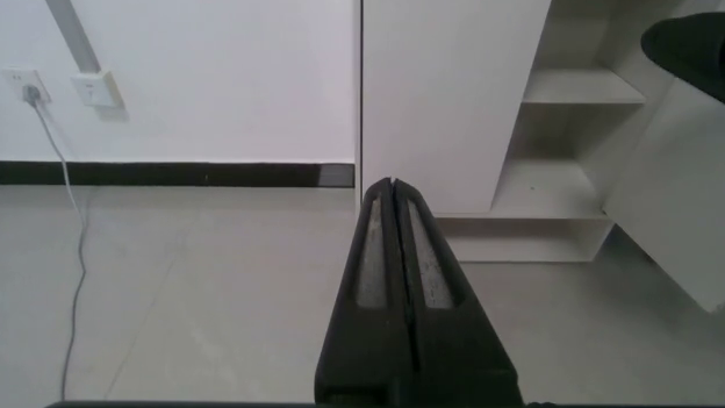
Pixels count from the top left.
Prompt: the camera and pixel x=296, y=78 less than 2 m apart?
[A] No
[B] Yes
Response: B

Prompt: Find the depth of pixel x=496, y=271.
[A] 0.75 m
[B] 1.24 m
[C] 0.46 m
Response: A

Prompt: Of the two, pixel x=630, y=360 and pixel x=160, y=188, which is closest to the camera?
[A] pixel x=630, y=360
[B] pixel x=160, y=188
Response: A

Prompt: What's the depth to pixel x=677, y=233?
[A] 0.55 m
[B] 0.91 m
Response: A

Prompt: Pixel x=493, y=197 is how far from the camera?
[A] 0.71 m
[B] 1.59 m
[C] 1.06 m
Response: A

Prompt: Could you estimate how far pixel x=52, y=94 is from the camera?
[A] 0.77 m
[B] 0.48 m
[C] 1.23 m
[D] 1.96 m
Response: A

